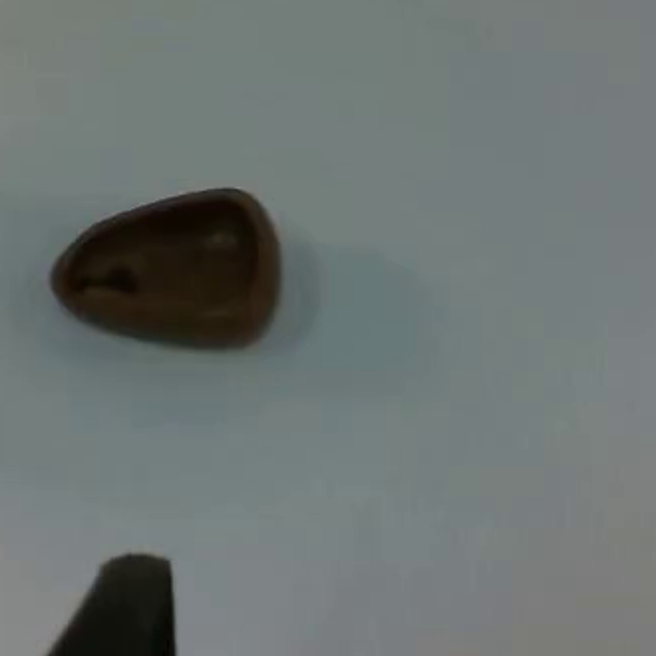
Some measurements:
the cup at <171, 265> measured length (centimeters): 10
